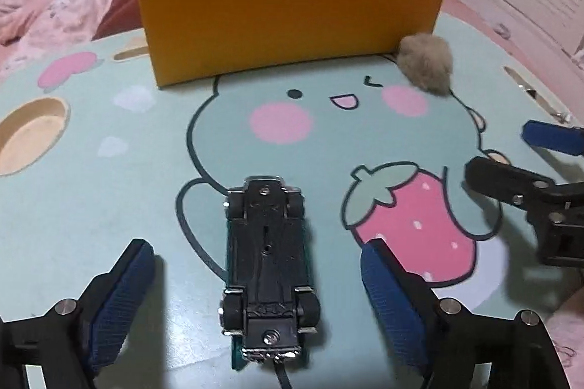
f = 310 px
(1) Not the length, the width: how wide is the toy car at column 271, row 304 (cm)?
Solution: My estimate is 2.5 cm.
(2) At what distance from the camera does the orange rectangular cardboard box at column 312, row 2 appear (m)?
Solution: Roughly 0.174 m.
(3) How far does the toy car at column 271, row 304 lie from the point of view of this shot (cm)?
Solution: Roughly 8.4 cm from the viewpoint.
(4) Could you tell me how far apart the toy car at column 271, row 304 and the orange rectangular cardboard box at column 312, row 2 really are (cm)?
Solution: Straight line: 17.1 cm.
